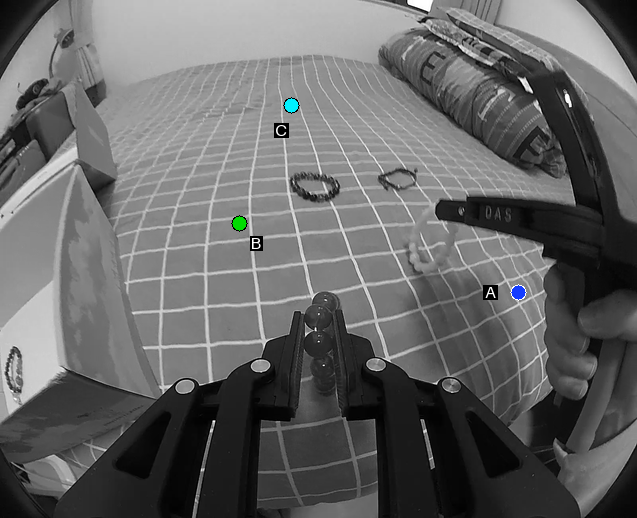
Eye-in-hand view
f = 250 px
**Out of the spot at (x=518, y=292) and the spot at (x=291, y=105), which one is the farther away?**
spot at (x=291, y=105)

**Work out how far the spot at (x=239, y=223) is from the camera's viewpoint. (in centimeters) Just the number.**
26.1

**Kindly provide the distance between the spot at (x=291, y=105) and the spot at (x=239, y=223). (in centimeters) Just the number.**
47.4

